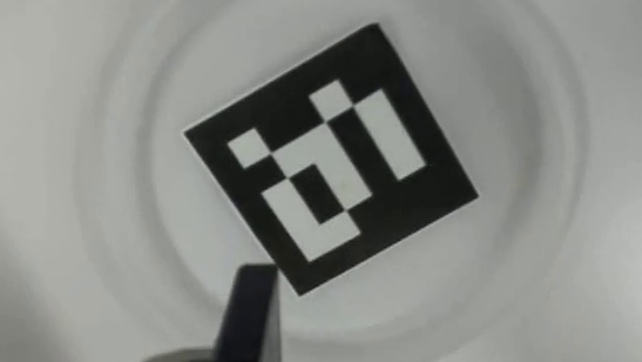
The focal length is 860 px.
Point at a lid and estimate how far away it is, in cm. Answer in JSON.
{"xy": [337, 131], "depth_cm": 21.8}
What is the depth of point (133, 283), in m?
0.231
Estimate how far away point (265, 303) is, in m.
0.141
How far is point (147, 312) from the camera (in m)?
0.235
